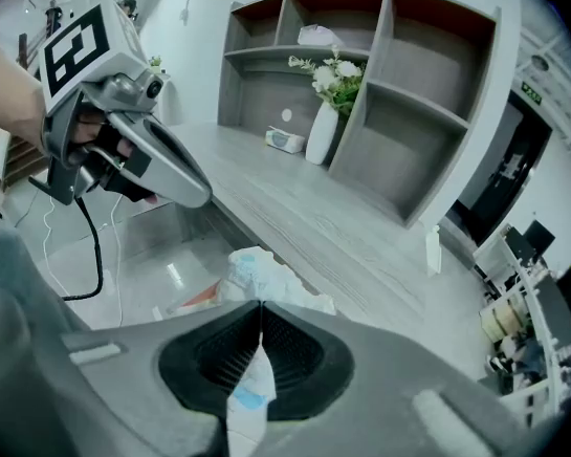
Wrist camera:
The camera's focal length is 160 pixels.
[request] How far off is the spot at (294, 243) from whoever took this picture, in meters?
[reply] 0.225
[request] The spot at (182, 114) and the spot at (259, 271): which one is nearer to the camera?
[reply] spot at (259, 271)
[request] How far are the spot at (182, 114) and the spot at (204, 279) from each other, in meters?
[reply] 1.378
